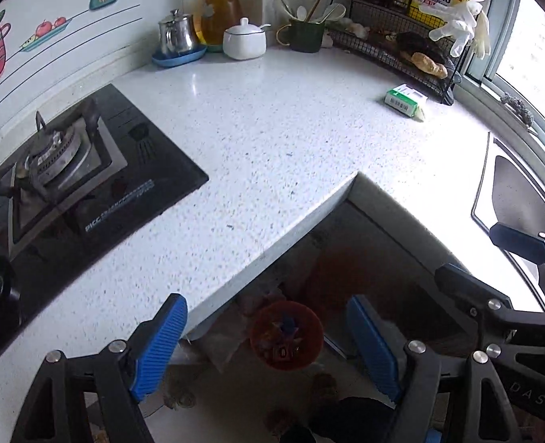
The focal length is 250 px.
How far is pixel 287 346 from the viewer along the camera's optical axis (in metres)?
0.841

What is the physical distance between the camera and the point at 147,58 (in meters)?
0.460

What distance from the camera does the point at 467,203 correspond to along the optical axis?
0.270 m

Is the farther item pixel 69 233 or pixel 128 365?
pixel 69 233

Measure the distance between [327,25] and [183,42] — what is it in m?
0.412

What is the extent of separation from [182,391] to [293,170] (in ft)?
3.079

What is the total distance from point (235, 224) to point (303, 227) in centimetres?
7.2

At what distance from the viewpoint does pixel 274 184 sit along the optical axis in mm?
260

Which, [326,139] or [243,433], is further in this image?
[243,433]

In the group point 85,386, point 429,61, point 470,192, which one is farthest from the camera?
point 429,61

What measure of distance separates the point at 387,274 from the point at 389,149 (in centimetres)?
19.1

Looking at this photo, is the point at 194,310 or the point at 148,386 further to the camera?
the point at 194,310

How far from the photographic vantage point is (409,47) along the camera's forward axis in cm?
42.7

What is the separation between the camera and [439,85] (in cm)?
43.2

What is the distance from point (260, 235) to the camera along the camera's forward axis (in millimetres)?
225

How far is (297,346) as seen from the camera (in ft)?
2.751

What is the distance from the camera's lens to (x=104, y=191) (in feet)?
0.765

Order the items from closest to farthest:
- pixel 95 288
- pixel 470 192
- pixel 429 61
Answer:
1. pixel 95 288
2. pixel 470 192
3. pixel 429 61

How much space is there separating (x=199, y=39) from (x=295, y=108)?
0.392 m

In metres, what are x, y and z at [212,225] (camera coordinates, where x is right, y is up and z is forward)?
(-0.057, -0.004, 0.228)

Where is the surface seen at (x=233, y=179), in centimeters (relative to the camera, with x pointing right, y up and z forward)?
(-4.2, 4.6, 26.0)

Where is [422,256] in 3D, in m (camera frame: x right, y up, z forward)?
(0.188, -0.043, 0.265)

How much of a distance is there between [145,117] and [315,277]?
489 mm
